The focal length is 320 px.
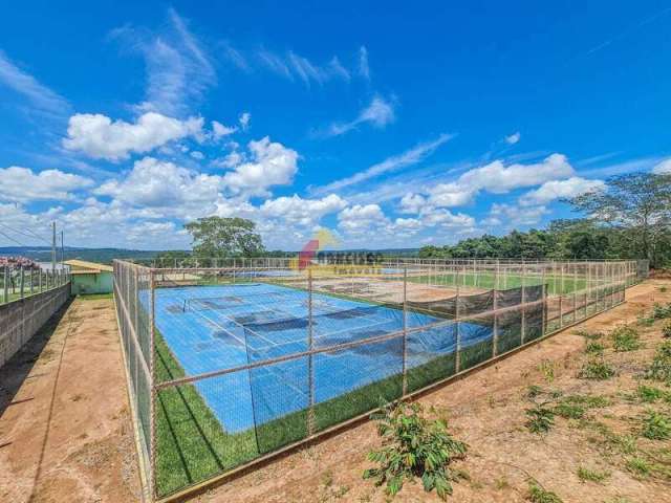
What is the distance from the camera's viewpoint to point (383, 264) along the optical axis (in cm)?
3394

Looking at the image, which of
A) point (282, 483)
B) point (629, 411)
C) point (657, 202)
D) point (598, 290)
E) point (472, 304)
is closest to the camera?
point (282, 483)

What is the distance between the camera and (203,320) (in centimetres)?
1609

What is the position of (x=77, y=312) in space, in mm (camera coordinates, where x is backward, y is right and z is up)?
(-17531, -14282, -3389)

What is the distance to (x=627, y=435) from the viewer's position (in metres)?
4.22

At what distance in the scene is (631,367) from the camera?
7082 millimetres

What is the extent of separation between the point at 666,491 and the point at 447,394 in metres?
3.72

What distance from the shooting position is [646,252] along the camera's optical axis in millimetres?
33531

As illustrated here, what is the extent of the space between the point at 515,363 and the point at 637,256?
3857cm

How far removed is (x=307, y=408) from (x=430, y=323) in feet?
11.7

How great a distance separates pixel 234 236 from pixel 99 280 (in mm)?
26422

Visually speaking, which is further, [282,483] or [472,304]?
[472,304]

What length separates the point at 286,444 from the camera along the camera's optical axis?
477 cm

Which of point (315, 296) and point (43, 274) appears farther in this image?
point (315, 296)

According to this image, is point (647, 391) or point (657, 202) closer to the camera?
point (647, 391)

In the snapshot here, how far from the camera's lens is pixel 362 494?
11.6 ft

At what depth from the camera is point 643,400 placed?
5230 mm

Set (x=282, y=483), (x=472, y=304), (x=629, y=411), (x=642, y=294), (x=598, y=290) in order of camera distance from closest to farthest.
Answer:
1. (x=282, y=483)
2. (x=629, y=411)
3. (x=472, y=304)
4. (x=598, y=290)
5. (x=642, y=294)

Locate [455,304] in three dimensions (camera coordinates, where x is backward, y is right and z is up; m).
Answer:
(-7.85, 2.97, -1.31)

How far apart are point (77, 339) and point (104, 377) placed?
208 inches

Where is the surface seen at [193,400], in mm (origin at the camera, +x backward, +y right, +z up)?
(-6898, -3089, -3249)

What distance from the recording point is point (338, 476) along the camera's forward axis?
3.99 m

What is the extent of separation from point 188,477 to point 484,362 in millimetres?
7029
